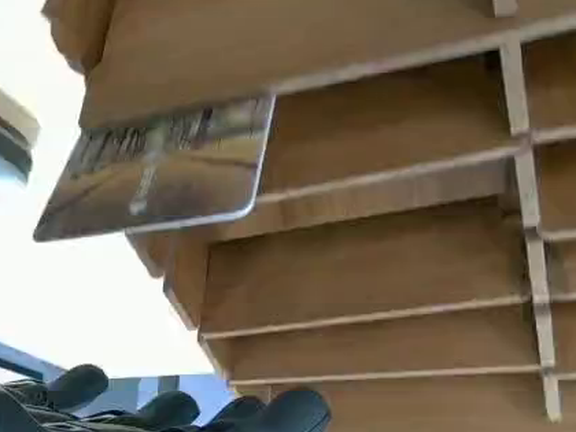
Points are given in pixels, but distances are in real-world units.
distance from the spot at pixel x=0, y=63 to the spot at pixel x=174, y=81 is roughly 13.6 centimeters
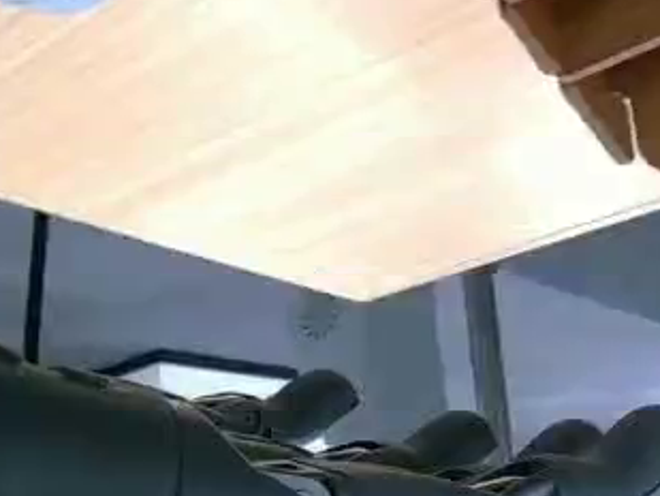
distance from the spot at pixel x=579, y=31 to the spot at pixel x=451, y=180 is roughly 34.3 centimeters
